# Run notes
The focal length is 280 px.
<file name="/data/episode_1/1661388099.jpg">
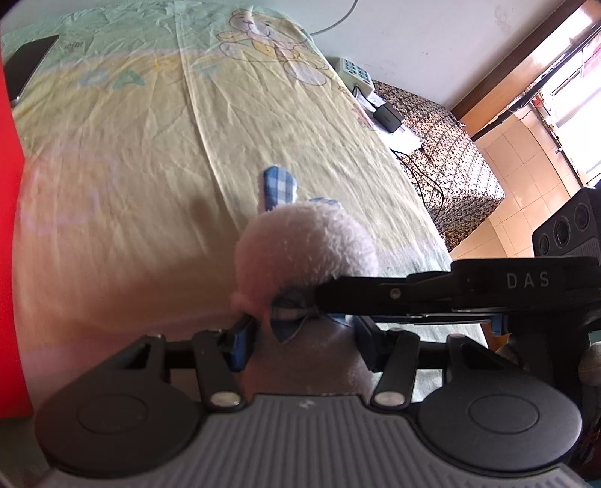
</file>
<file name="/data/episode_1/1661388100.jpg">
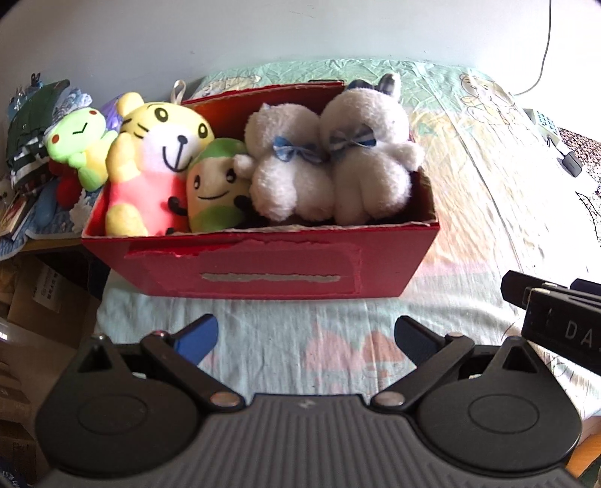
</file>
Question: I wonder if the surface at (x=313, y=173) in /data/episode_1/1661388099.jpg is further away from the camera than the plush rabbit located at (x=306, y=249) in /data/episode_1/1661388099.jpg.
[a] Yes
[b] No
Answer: [a]

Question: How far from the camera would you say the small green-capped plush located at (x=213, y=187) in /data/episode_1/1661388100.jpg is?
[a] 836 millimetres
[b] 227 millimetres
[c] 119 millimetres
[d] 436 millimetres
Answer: [b]

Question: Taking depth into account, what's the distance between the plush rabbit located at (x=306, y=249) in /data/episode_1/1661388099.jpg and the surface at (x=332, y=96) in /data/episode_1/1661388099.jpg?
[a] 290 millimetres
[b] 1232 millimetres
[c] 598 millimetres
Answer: [a]

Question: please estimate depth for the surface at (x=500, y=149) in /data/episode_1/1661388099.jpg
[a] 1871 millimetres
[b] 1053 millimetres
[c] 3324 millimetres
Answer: [a]

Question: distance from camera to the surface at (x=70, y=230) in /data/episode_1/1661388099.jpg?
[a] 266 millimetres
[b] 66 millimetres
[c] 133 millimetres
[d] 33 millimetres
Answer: [c]

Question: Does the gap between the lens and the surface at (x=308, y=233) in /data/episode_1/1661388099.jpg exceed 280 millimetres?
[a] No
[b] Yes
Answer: [a]

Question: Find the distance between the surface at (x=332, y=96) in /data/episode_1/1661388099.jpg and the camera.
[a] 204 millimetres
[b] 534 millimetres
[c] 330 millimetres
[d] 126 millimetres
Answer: [c]

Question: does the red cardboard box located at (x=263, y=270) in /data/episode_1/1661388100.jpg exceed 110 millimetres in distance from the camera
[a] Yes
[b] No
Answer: [a]

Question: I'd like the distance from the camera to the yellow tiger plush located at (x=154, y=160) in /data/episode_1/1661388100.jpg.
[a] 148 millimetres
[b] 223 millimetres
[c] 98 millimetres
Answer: [b]

